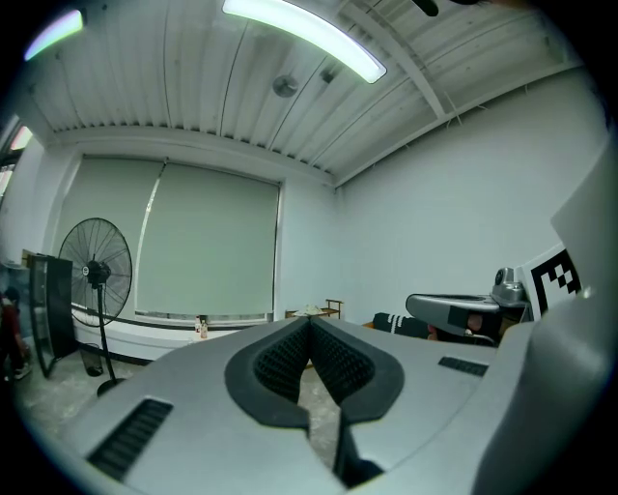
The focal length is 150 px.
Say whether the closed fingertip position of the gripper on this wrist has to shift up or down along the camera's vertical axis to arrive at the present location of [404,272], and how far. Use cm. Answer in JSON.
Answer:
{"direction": "down", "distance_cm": 30.6}

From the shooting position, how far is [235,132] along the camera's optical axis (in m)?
1.745

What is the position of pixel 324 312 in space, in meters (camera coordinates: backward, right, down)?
(-1.908, 0.229, 0.950)

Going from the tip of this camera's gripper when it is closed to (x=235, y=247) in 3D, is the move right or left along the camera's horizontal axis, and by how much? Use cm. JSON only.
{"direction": "left", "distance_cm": 106.6}

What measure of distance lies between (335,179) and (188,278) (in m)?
3.006

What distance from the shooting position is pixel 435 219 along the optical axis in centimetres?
139.9

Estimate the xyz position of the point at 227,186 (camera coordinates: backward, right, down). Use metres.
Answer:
(-2.044, -1.276, -0.919)

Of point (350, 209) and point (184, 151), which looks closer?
point (184, 151)

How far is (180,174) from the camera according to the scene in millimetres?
1665

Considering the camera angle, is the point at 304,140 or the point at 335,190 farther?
the point at 335,190

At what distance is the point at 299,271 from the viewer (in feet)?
7.269

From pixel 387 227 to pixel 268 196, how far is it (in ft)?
6.420

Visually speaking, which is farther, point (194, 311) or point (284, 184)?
point (284, 184)

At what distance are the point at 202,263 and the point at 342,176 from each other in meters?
2.757

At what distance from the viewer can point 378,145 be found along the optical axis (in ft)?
6.434

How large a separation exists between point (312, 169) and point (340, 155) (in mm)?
578

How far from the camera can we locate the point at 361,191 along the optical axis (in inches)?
94.66

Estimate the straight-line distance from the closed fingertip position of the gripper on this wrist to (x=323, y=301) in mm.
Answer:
2404

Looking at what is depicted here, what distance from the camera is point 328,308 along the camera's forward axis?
2122 mm

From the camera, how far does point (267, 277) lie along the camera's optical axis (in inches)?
84.80

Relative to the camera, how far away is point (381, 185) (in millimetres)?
2076

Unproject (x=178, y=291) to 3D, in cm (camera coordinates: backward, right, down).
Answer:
(-148.1, -169.5, 61.6)

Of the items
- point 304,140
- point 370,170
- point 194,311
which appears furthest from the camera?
point 370,170

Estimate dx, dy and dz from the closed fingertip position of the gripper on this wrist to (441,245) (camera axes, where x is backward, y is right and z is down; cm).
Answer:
(-121.4, 151.1, -4.5)

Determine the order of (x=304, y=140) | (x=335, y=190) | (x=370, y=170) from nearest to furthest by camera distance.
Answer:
(x=304, y=140)
(x=370, y=170)
(x=335, y=190)

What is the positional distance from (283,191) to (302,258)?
1165mm

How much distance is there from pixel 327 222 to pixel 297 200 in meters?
0.690
